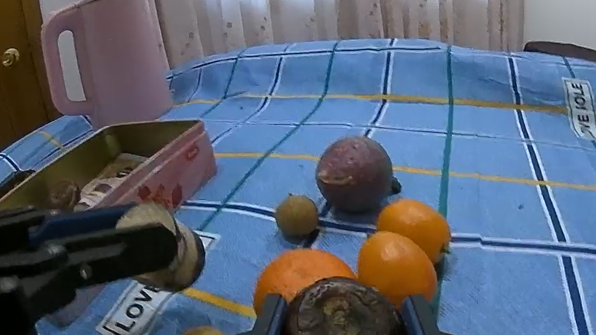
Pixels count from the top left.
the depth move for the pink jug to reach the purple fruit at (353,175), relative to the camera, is closer
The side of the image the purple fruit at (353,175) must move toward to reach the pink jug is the left.
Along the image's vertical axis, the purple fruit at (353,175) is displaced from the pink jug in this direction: down.
